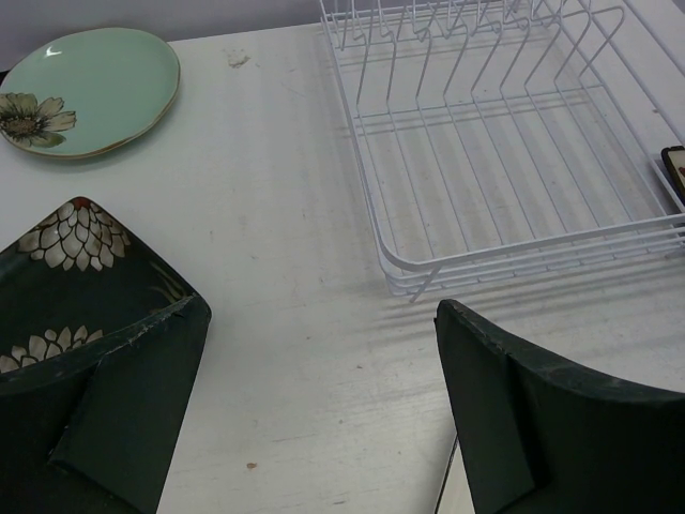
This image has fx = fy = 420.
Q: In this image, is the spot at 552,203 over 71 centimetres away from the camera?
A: no
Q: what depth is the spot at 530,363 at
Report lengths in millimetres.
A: It's about 86 millimetres away.
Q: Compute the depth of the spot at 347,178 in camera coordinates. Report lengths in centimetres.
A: It's about 41.4 centimetres away.
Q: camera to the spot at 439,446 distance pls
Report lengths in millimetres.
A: Approximately 303 millimetres.
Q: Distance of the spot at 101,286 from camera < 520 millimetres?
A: yes
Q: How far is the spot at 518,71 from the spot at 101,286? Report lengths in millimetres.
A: Somewhere around 492 millimetres.
